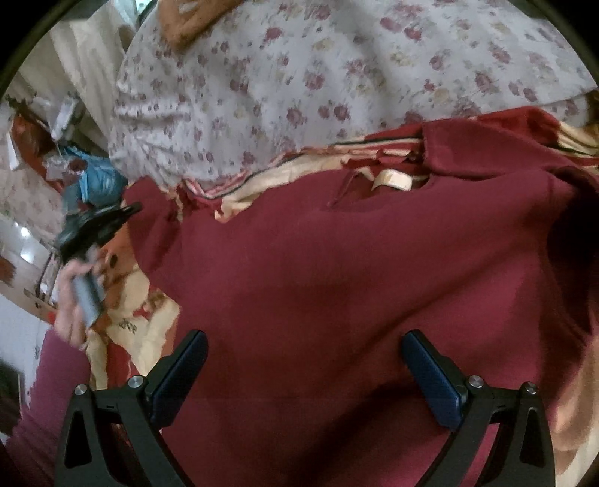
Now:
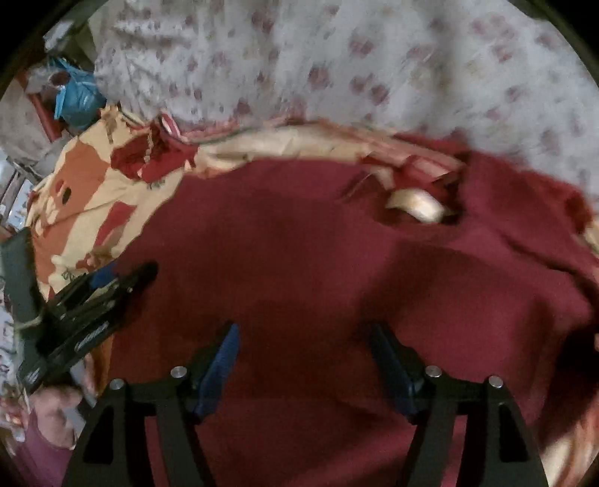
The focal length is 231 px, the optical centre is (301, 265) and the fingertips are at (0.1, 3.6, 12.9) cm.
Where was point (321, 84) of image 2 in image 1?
[298, 122]
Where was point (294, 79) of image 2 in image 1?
[278, 125]
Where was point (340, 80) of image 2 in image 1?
[310, 113]
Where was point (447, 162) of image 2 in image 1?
[409, 141]
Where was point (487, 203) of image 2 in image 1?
[449, 158]
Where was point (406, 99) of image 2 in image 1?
[361, 109]
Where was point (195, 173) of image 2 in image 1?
[224, 218]
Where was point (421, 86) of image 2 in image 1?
[368, 93]
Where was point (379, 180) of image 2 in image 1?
[364, 176]
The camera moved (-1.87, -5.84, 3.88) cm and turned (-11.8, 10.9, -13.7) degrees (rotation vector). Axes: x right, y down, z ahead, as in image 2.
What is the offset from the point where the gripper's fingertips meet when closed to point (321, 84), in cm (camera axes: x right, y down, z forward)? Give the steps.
Same point in image 1: (298, 122)
Lens distortion: too large to triangulate
Depth by eye ≈ 18.8 cm
Right of the camera ≈ 2.1 cm
Down from the camera ≈ -19.0 cm
From the fingertips = (right, down, depth) - fingertips = (2.1, -19.0, 18.8) - (0.1, 3.6, 12.9) = (2.0, -22.6, 5.9) cm
If I closed now, would that point be between the fingertips? no
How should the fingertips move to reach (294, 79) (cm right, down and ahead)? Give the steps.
Same point in image 1: (278, 125)
Lens distortion: too large to triangulate
Depth by eye ≈ 19.3 cm
Right of the camera ≈ -0.8 cm
Down from the camera ≈ -20.3 cm
From the fingertips = (right, down, depth) - fingertips = (-0.8, -20.3, 19.3) - (0.1, 3.6, 12.9) = (-0.9, -23.9, 6.4) cm
If I closed now, would that point be between the fingertips? no
